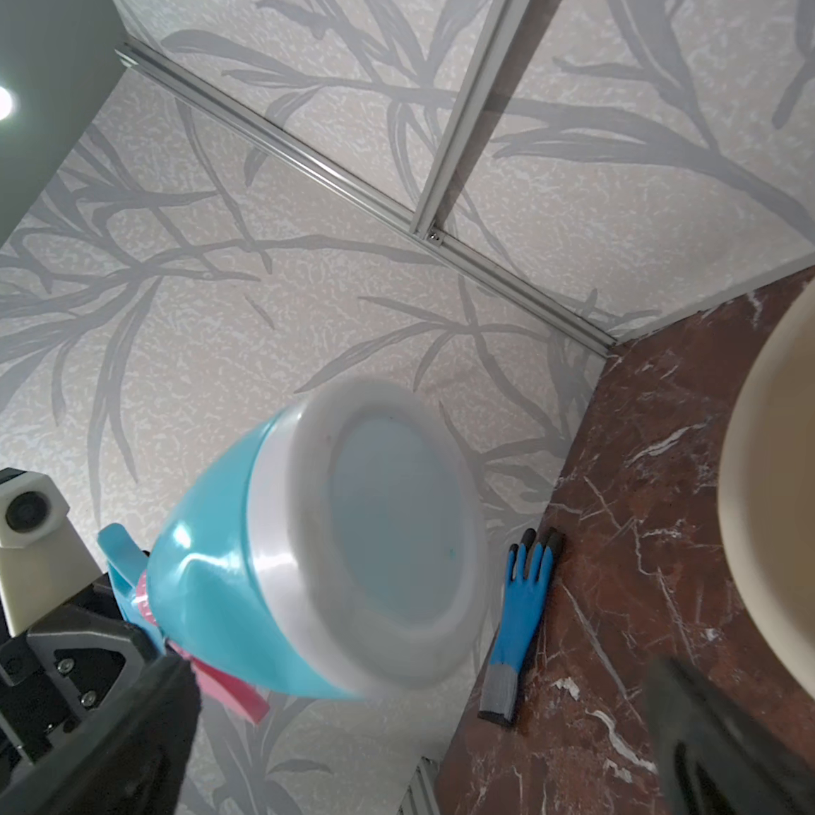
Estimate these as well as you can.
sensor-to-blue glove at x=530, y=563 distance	67.7 cm
